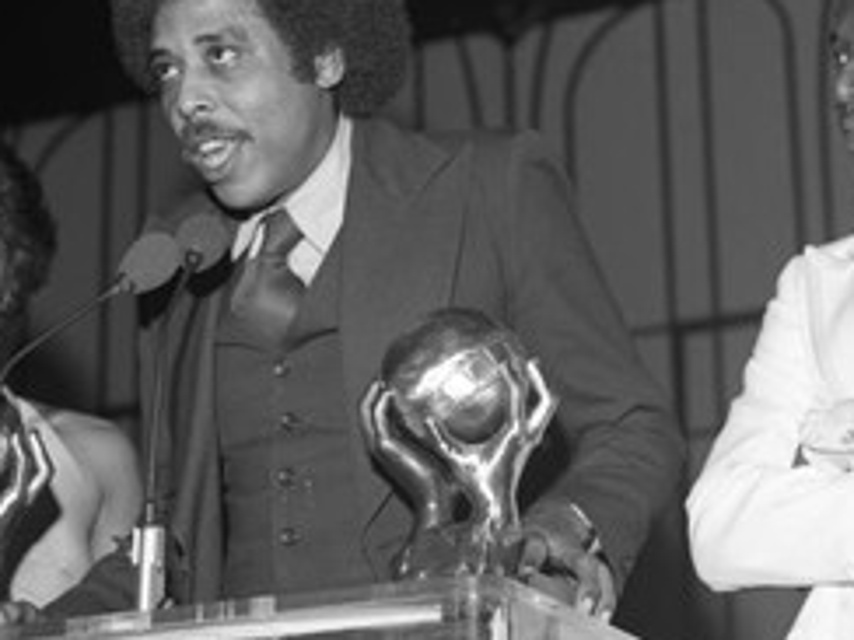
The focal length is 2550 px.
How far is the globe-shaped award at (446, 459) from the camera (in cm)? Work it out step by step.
Edges: (458, 309), (458, 574)
Physical span ~ 25.8 cm
Span in pixels = 574 - 309 = 265 px
Distance = focal length * physical span / span in pixels = 2550 * 25.8 / 265 = 248.3 cm
